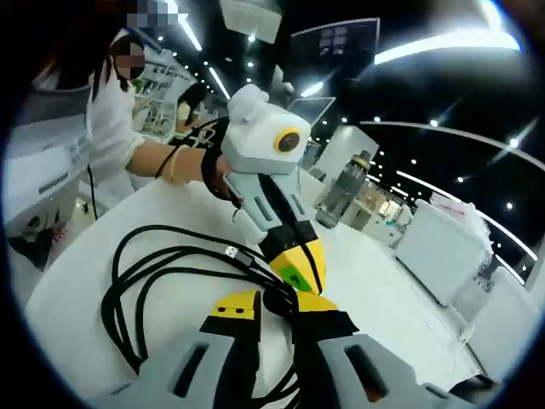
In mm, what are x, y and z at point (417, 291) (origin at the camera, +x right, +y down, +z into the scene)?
(449, 285, 414)

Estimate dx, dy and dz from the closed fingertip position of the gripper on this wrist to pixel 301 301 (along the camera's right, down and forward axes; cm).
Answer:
(0.0, 0.0, -3.5)

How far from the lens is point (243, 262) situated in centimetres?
18.1

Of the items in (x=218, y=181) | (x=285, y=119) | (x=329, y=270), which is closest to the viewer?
(x=285, y=119)

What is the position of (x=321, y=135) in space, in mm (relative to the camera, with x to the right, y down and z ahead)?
(1303, -2277, 5441)

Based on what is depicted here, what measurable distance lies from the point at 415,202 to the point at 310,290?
0.782 meters

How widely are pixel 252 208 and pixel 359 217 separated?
4.045 meters

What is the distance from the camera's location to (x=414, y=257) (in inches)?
22.70

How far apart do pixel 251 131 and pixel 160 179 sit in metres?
0.195

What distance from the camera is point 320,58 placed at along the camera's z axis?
25.23 inches

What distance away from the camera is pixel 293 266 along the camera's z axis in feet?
0.448

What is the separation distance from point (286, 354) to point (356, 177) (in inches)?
18.13

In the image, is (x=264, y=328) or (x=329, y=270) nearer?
(x=264, y=328)

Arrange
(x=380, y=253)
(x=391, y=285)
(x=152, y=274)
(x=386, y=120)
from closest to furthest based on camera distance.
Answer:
(x=152, y=274) → (x=391, y=285) → (x=380, y=253) → (x=386, y=120)

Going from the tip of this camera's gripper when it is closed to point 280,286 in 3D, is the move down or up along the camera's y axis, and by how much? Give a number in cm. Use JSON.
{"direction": "down", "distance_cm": 3.0}

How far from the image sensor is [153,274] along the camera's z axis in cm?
10.6

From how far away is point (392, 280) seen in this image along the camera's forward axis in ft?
1.262

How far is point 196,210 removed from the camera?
0.751ft

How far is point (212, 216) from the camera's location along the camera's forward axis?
9.46 inches

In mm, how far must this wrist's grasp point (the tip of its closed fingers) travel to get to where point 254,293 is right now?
40

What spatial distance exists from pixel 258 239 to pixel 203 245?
0.073 m

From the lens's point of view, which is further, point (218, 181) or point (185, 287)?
point (218, 181)

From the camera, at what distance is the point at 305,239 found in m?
0.163

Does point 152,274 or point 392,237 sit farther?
point 392,237

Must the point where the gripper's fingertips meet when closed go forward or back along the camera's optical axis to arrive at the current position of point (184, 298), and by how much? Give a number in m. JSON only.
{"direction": "back", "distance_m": 0.020}

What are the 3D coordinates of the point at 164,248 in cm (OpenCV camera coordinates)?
(-10.6, 3.9, 13.6)

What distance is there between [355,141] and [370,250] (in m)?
5.075
